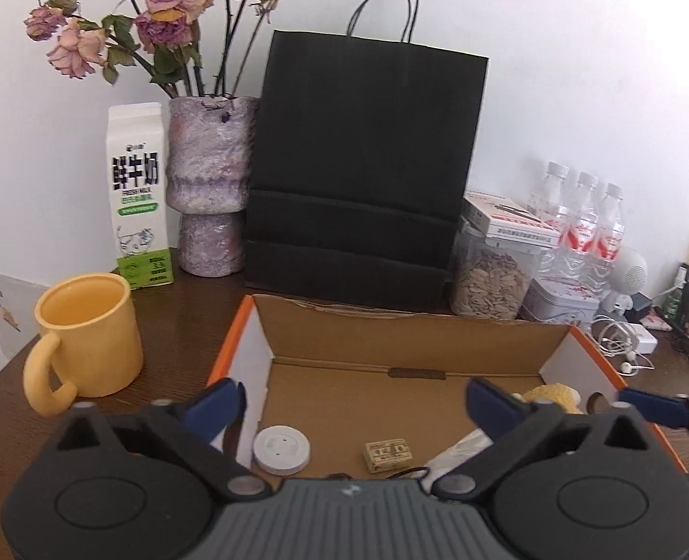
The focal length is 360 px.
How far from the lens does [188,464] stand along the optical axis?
6.3 cm

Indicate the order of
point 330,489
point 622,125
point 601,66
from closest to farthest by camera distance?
point 330,489 → point 601,66 → point 622,125

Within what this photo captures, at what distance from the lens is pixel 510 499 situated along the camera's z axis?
5.0 centimetres

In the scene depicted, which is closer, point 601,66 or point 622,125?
point 601,66

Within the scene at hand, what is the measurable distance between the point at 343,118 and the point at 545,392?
0.34 meters

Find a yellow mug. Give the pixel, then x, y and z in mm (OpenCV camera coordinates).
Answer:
(88,334), at (-198, 40, 223)

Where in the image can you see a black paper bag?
(364,173)

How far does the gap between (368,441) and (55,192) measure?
0.74m

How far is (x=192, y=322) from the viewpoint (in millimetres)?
372

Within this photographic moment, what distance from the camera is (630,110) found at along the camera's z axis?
0.41m

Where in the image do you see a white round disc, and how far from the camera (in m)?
(281, 449), 0.231 m

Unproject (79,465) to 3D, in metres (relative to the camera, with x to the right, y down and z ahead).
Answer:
(-0.056, 0.038, 0.052)

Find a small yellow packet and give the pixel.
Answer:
(388, 455)

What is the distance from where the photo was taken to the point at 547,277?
468mm

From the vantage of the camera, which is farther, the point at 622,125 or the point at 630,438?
the point at 622,125

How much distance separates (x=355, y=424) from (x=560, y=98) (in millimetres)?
531

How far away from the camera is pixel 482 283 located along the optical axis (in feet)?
1.41

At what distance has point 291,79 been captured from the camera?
363 mm

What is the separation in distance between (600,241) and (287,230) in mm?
475

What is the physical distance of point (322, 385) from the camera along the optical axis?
30.9cm

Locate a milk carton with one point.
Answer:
(139, 197)

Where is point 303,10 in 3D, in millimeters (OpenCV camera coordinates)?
(-60, -385, 405)
